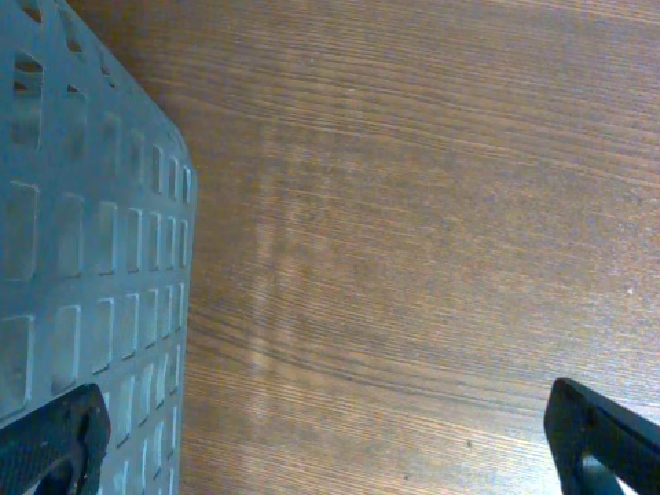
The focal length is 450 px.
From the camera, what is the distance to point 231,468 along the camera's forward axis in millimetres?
308

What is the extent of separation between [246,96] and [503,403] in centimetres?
27.2

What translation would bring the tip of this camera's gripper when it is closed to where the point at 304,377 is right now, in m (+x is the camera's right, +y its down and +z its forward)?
(-0.017, 0.055, 0.210)

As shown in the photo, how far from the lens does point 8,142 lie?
115 mm

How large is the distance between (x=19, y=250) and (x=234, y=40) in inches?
9.74

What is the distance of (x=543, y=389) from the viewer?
29.0cm

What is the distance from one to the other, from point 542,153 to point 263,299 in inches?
8.34

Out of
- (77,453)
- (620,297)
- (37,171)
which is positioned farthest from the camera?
(620,297)

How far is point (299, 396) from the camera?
30.5cm

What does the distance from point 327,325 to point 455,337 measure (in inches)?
3.37

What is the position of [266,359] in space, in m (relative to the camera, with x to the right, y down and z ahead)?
(-0.044, 0.077, 0.308)

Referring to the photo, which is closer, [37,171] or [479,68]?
[37,171]

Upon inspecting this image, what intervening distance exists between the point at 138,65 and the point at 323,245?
7.46 inches

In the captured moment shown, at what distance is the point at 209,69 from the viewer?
1.045 ft

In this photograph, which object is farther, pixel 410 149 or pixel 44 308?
pixel 410 149

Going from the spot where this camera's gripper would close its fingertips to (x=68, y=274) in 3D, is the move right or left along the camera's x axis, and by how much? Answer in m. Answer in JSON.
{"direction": "left", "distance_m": 0.085}

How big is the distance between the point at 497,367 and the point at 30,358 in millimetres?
262

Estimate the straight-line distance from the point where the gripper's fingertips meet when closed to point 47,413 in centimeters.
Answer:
5.2

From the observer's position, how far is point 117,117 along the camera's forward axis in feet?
0.598

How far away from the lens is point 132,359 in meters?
0.205

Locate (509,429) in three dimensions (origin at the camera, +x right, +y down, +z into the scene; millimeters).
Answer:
(118, 120, 291)

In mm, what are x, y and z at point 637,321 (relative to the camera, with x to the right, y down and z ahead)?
(199, 48, 286)

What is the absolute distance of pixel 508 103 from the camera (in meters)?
0.298

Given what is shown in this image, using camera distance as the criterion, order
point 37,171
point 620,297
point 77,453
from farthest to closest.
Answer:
1. point 620,297
2. point 37,171
3. point 77,453

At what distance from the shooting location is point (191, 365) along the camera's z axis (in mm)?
312

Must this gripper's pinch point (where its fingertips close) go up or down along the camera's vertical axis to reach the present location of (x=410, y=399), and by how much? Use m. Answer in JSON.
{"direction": "down", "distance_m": 0.068}

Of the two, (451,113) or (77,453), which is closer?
(77,453)
